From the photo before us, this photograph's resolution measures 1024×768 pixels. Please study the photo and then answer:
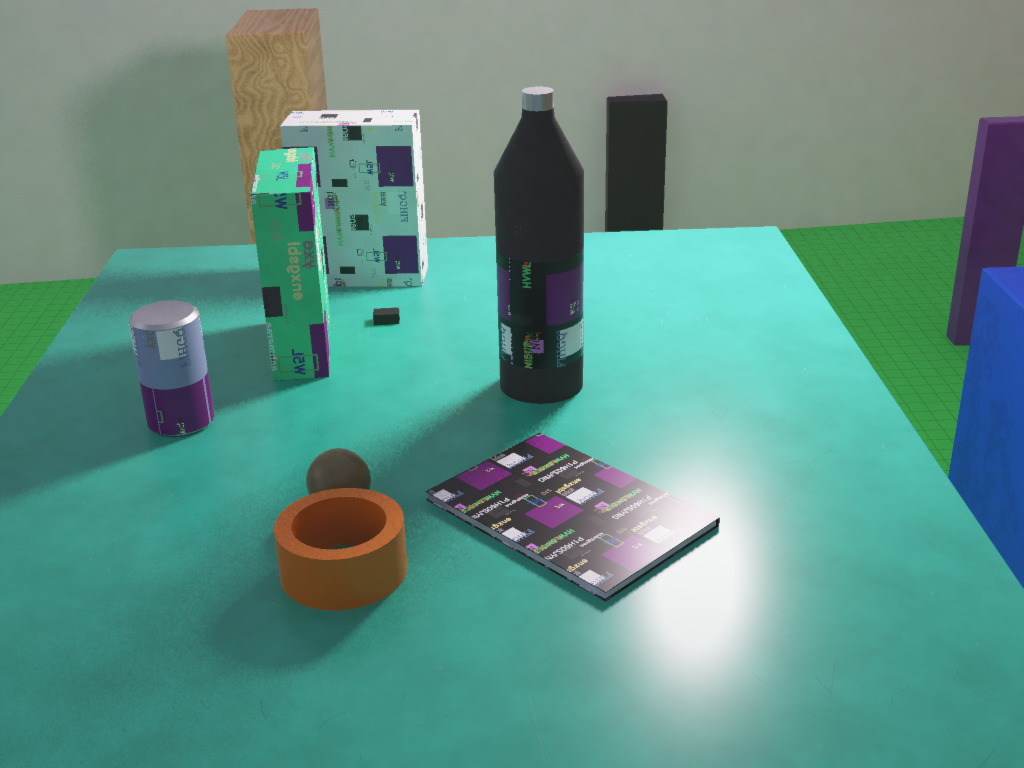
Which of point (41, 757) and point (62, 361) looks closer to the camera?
point (41, 757)

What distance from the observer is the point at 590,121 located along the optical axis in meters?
3.899

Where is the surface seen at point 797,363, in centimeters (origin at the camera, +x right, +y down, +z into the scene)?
(30.9, -2.2, 132.5)

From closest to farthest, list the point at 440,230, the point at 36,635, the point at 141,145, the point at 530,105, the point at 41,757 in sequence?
the point at 41,757 < the point at 36,635 < the point at 530,105 < the point at 141,145 < the point at 440,230

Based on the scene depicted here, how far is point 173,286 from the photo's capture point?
1561mm

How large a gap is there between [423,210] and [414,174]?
3.37 inches

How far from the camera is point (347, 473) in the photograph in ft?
3.448

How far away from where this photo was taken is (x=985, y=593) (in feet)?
3.143

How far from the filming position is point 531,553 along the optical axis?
1.011 m

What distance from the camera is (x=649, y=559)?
3.255 feet

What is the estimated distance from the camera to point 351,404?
1263mm

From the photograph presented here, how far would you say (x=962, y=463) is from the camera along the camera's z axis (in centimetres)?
233.9

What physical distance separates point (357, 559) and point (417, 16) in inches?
118.57

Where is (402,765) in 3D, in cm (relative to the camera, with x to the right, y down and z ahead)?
(-7.2, 25.2, 80.8)

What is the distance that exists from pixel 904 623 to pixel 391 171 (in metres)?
0.828

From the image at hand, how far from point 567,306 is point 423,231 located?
39.6 cm

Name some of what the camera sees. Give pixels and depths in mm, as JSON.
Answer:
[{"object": "box", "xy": [367, 193], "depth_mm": 1488}, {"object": "can", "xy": [172, 368], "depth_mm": 1172}]

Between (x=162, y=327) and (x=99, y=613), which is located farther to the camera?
(x=162, y=327)
